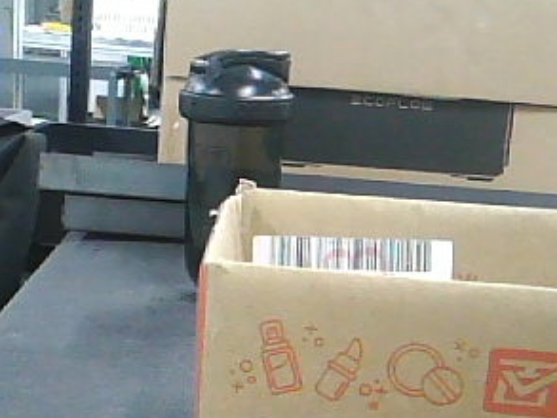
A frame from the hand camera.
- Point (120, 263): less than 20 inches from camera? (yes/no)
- No
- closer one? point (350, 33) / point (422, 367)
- Point (422, 367)
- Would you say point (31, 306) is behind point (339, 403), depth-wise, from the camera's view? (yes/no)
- Yes
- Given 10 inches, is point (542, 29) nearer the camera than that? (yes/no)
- No
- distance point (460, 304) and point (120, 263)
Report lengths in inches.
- 23.8 inches
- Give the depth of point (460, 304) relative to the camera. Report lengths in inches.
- 12.0 inches
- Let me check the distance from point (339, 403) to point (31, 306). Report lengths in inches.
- 18.7 inches
